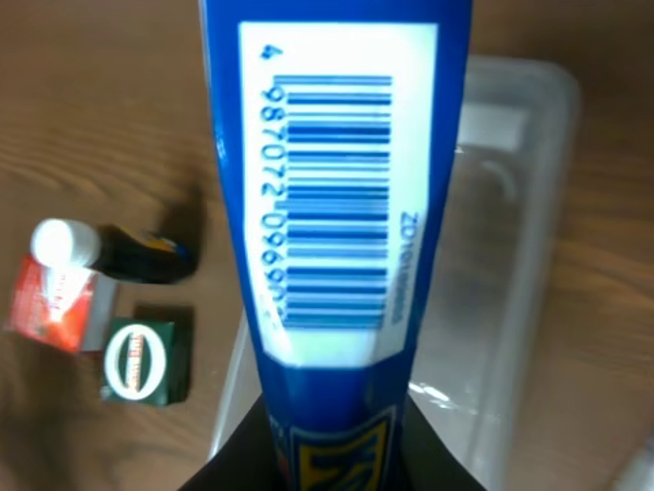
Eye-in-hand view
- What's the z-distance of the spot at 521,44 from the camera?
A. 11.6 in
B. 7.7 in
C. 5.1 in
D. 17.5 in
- A.
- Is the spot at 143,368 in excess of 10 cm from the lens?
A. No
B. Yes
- B.
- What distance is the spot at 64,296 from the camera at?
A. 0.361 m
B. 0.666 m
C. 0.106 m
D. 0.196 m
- A.
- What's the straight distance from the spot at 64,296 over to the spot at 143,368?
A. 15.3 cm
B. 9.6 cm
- B.
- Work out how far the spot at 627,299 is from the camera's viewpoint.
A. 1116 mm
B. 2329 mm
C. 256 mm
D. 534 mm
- C.
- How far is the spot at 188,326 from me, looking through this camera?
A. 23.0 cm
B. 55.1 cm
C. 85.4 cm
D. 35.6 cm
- D.
